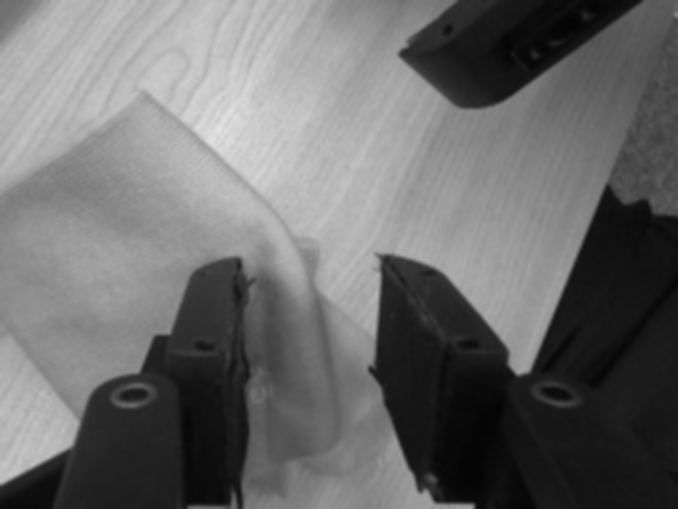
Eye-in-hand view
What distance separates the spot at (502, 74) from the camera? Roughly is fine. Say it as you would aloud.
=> Twelve centimetres.
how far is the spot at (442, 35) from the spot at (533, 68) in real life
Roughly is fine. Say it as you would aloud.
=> Two centimetres.
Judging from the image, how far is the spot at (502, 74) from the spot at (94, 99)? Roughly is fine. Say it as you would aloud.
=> Eleven centimetres.
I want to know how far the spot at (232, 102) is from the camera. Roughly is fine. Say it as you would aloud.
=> Seventeen centimetres.
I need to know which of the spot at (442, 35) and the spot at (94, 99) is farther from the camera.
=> The spot at (94, 99).
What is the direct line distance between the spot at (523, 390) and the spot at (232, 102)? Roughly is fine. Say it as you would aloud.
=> Twelve centimetres.
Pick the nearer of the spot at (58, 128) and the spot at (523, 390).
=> The spot at (523, 390).
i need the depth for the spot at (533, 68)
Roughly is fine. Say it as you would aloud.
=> Twelve centimetres.
